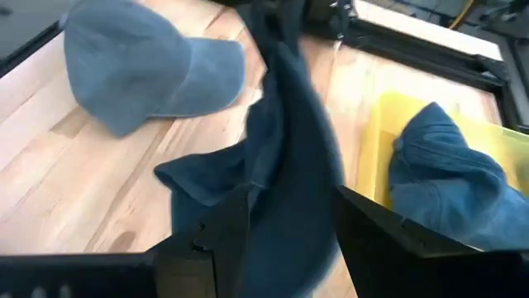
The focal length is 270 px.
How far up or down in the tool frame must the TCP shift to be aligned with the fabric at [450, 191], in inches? The up/down move of the end effector in its own frame that lines it up with the fabric at [450, 191] is 3.5 in down.
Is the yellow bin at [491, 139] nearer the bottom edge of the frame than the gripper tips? No.
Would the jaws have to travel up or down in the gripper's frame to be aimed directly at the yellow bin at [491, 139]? To aim directly at the yellow bin at [491, 139], the end effector must shift, in its own frame, down.
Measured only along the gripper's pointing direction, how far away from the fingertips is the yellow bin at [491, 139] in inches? The approach-axis offset between the TCP and the yellow bin is 10.3 in.
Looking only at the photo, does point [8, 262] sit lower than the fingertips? Yes.
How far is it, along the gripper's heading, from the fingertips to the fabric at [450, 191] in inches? Only counting the approach direction, the fabric at [450, 191] is forward of the fingertip plane by 6.4 in.
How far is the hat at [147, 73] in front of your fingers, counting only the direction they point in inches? The fingertips would draw level with the hat at [147, 73] after a forward move of 9.3 in.
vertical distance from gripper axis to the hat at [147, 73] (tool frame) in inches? In the tool frame, the up-or-down offset from the tool line to the hat at [147, 73] is 1.2 in up.
